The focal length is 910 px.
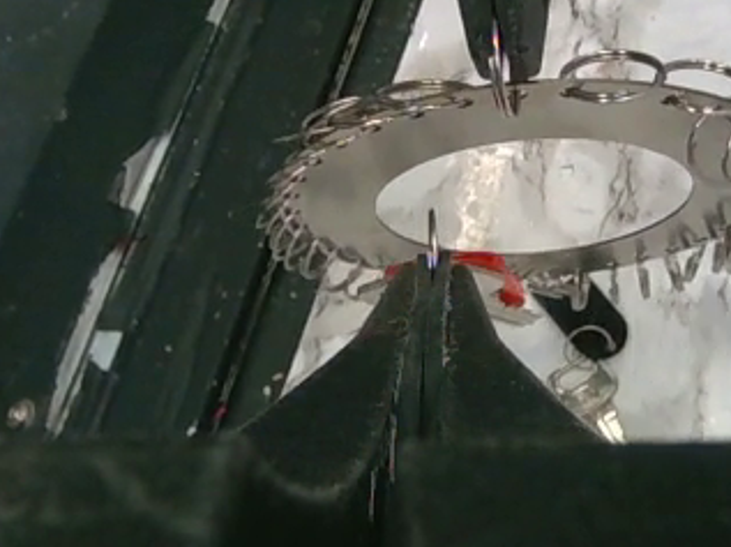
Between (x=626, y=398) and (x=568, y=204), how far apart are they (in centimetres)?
8.0

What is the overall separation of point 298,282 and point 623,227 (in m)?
0.136

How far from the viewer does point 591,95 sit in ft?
0.586

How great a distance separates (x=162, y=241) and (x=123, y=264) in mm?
19

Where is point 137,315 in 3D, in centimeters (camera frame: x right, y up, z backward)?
(-9.6, -1.7, -40.4)

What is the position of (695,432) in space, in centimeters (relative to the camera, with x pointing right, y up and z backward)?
(12.0, -5.8, -32.7)

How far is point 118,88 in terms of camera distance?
17.09 inches

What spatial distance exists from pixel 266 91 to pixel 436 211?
0.101 m

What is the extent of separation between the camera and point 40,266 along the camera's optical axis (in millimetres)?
420

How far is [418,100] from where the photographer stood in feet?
0.612

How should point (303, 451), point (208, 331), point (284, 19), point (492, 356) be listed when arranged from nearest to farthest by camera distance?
point (303, 451)
point (492, 356)
point (208, 331)
point (284, 19)

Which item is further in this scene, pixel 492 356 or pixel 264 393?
pixel 264 393

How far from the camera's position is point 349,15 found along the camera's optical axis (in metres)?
0.413

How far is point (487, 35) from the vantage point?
0.169 m

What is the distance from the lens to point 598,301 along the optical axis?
1.128 ft

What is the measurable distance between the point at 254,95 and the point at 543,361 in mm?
178

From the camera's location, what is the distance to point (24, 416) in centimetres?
40.2

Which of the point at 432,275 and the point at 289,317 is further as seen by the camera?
the point at 289,317

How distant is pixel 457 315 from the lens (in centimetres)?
12.1

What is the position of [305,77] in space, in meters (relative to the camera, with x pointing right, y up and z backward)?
(-0.027, 0.089, -0.411)

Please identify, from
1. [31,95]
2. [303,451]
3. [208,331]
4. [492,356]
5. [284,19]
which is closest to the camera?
[303,451]

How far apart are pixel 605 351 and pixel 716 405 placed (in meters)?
0.044

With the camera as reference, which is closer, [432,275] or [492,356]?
[492,356]
